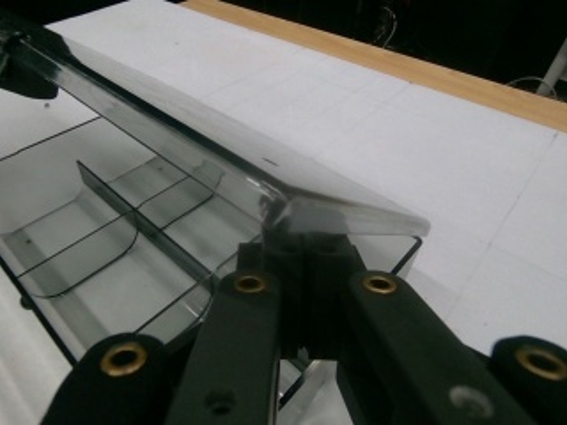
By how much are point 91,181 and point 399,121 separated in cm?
22.6

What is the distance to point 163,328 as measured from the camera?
0.171 m

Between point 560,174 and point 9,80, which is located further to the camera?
point 560,174

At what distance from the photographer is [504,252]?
8.35 inches

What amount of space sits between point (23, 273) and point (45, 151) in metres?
0.065

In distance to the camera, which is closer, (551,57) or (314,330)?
(314,330)

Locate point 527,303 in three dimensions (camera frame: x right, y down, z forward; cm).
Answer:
(11.6, 4.4, 19.0)

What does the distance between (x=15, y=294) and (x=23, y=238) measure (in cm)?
3.9

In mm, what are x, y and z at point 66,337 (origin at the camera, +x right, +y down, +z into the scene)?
(-97, 56, 167)

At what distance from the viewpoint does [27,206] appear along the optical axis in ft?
0.737

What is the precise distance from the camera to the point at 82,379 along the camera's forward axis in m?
0.049

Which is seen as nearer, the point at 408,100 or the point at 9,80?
the point at 9,80

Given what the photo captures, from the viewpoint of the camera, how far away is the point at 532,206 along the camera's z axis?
24.0 centimetres

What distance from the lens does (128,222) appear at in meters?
0.206

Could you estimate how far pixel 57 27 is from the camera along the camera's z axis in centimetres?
43.5

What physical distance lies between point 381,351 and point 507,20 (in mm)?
1614

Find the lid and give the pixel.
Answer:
[179, 133]

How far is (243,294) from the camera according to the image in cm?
6.7
